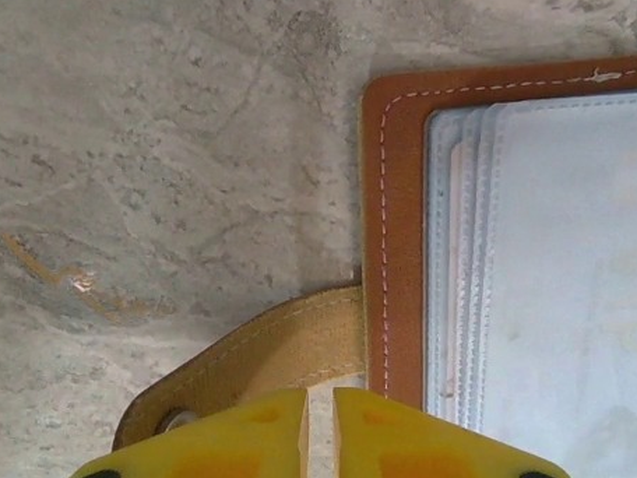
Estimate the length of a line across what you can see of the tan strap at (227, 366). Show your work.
Real size ≈ 4.7 cm
Edge pixels: (137, 395), (363, 324)
Size in pixels = √((363 − 137)² + (395 − 324)²) = 237 px
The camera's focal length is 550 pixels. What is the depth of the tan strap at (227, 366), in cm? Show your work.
Depth = focal length × real size / size in pixels = 550 × 4.7 / 237 = 10.9 cm
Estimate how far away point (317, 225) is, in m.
0.11
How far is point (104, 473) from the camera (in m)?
0.06
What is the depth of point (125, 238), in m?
0.10
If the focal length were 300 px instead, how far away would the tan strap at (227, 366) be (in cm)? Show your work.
Depth = focal length × real size / size in pixels = 300 × 4.7 / 237 = 5.9 cm
